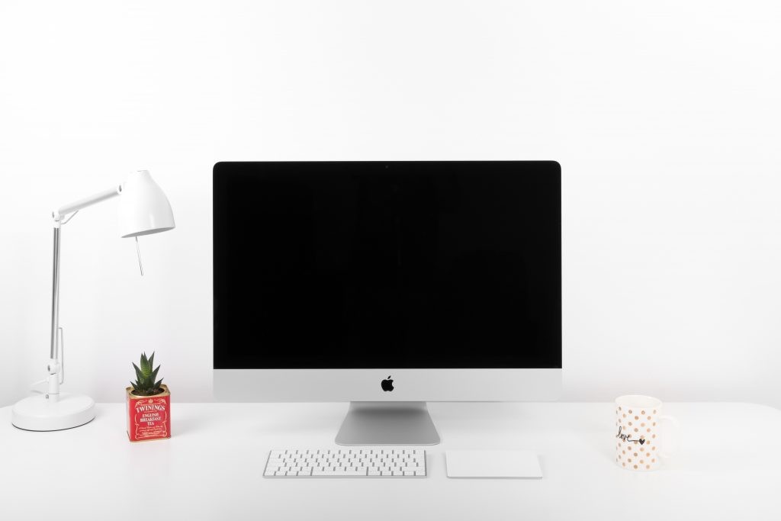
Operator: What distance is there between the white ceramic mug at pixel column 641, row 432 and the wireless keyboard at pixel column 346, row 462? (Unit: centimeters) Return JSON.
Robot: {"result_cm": 49.7}
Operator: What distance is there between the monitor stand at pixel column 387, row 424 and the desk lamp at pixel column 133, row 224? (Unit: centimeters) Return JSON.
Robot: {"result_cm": 58.8}
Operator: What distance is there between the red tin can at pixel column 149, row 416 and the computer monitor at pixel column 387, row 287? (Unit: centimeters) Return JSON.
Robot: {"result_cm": 49.0}
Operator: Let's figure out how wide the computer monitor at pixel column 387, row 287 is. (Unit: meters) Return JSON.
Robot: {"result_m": 0.629}
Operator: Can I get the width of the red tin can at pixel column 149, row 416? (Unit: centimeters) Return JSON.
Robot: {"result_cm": 8.2}
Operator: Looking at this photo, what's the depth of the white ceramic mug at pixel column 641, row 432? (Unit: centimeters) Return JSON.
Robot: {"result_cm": 132.2}
